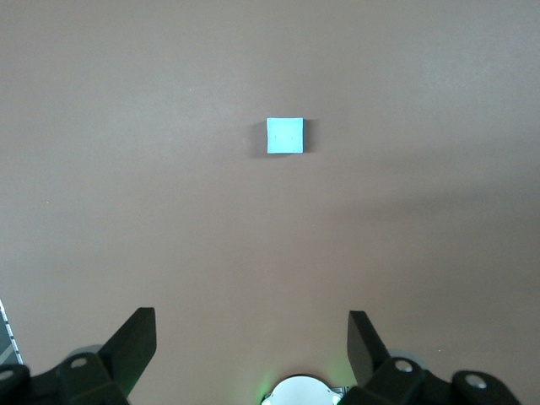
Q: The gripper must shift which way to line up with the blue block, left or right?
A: Right
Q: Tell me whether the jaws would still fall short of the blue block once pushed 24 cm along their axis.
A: Yes
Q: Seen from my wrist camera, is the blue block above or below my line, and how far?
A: 15.6 cm up
